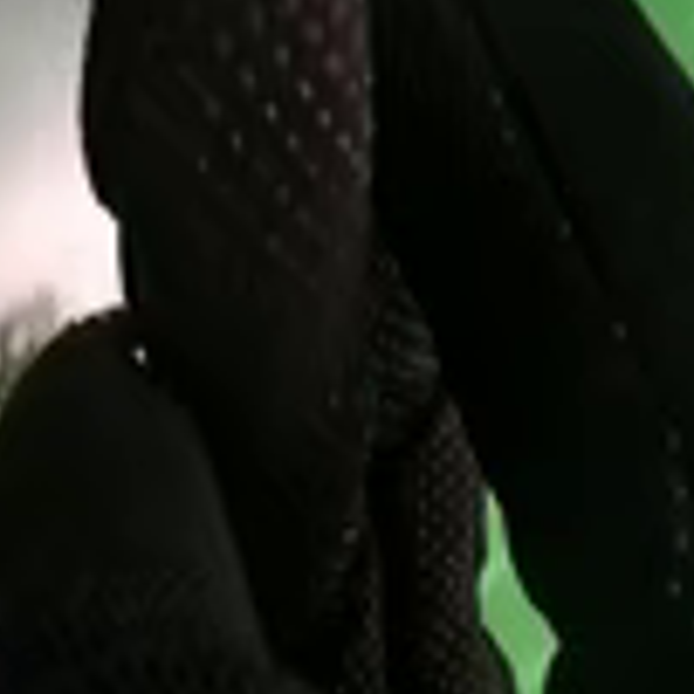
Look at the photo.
1. From this vantage point, how far off is the surface at (532, 209)? (Unit: centimetres) Digits only.
6.7
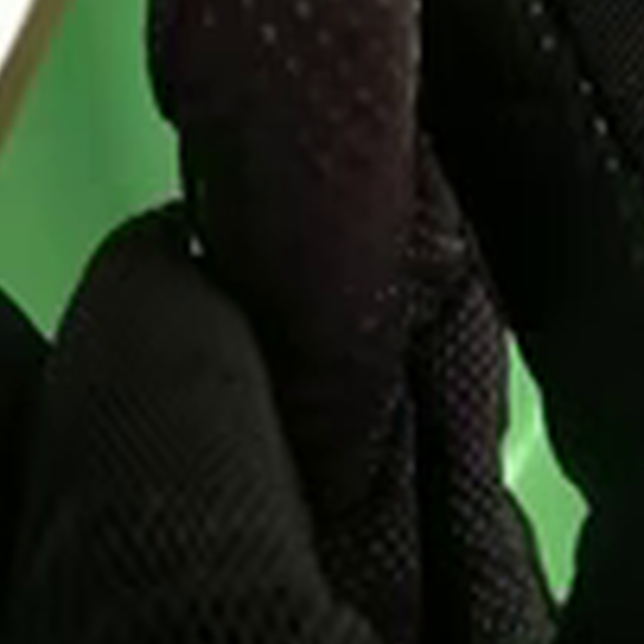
2. From this vantage point, how far off is the surface at (564, 264)? (Unit: centimetres) Digits only.
6.8
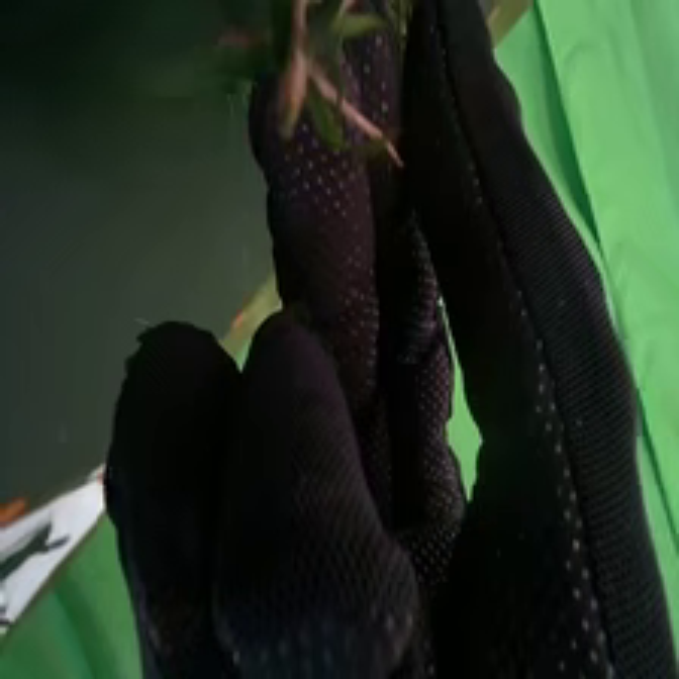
3. From this vantage point, how far off is the surface at (156, 256)? (Unit: centimetres) Digits only.
16.6
